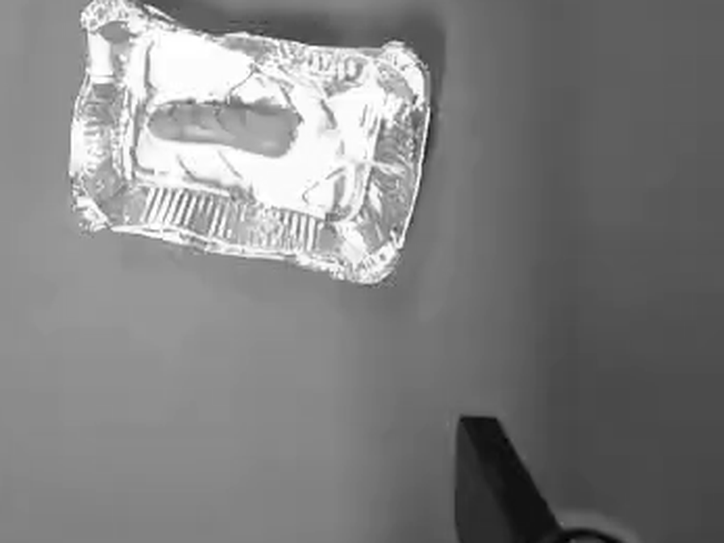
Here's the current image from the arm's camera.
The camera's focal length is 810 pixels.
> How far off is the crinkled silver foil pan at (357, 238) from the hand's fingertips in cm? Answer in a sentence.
The distance separating the crinkled silver foil pan at (357, 238) from the fingertips is 38 centimeters.
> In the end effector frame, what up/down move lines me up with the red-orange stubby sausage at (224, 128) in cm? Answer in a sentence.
In gripper coordinates, the vertical delta from the gripper's pointing axis to the red-orange stubby sausage at (224, 128) is 3 centimeters up.
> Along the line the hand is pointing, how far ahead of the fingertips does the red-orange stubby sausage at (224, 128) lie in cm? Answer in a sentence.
To be level with the red-orange stubby sausage at (224, 128), the gripper must still advance 38 centimeters.
